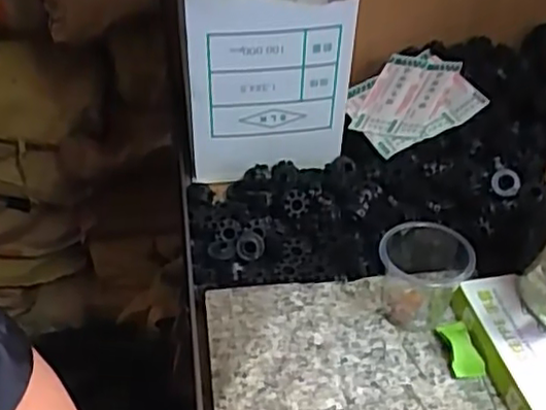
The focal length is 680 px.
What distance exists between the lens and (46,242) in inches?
50.81

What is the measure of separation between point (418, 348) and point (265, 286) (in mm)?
98

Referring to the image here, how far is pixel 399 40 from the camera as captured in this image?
553 millimetres

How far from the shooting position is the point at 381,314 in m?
0.399

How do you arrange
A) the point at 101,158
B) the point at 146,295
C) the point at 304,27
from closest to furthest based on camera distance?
1. the point at 304,27
2. the point at 101,158
3. the point at 146,295

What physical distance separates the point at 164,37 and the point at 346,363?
2.055ft

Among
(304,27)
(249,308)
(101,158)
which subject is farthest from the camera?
(101,158)

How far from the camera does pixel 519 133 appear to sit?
0.502 metres

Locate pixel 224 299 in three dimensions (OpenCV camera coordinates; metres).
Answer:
(-0.030, 0.058, 0.406)

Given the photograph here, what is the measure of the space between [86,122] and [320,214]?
2.273 feet

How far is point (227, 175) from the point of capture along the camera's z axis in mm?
525

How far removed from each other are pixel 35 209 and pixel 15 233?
0.346ft

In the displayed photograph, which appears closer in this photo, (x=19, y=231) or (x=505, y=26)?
(x=505, y=26)

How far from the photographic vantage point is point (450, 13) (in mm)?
547

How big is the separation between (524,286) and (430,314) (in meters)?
0.054

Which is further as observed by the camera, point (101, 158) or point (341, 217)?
point (101, 158)

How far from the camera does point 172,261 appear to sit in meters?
1.287

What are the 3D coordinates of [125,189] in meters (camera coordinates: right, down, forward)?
(-0.235, -0.024, 1.065)

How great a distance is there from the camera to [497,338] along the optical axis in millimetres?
363

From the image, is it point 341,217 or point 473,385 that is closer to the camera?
point 473,385

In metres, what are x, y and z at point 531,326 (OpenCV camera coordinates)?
(0.140, 0.066, 0.371)

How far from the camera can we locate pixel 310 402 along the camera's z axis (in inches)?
13.75

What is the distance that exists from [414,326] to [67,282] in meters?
1.080
